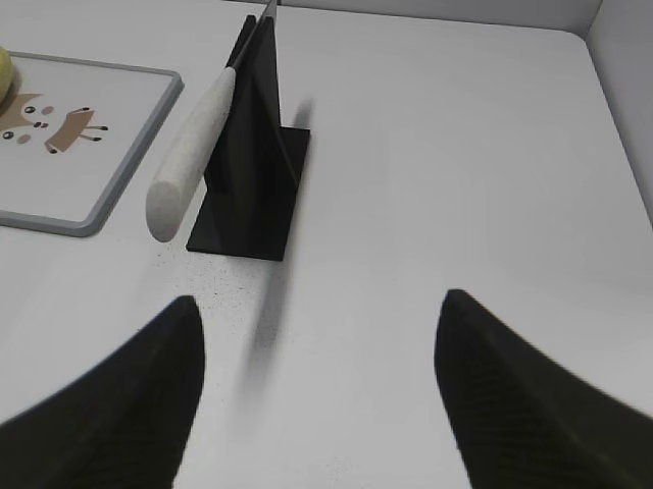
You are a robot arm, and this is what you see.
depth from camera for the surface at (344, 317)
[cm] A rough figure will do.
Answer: It's roughly 37 centimeters from the lens.
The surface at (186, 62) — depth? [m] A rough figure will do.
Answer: It's 0.57 meters away.
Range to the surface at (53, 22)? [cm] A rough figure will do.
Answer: About 61 centimeters.
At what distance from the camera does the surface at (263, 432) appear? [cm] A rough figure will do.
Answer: Estimated at 32 centimeters.
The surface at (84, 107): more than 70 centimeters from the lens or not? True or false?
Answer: False.
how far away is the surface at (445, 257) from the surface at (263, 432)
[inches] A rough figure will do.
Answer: It's about 8 inches.
